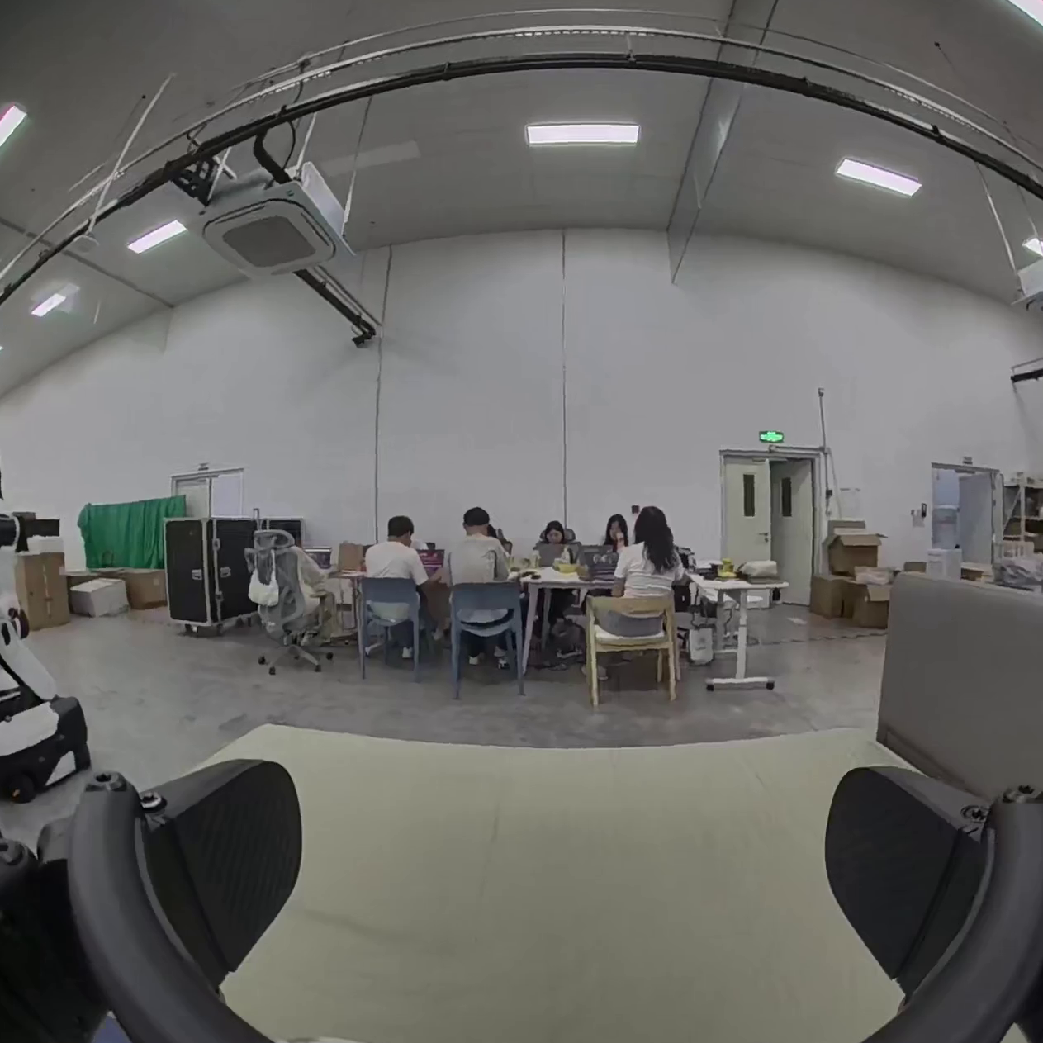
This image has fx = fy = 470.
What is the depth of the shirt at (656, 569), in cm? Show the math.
Physical size ≈ 42.0 cm
Endpoints: (615, 569), (681, 569)
Size in pixels = 681 − 615 = 66 px
Distance from the camera = focal length × physical size / size in pixels = 470 × 42.0 / 66 = 299.1 cm
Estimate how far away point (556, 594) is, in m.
4.482
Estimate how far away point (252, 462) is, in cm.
609.1
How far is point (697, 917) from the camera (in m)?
0.610
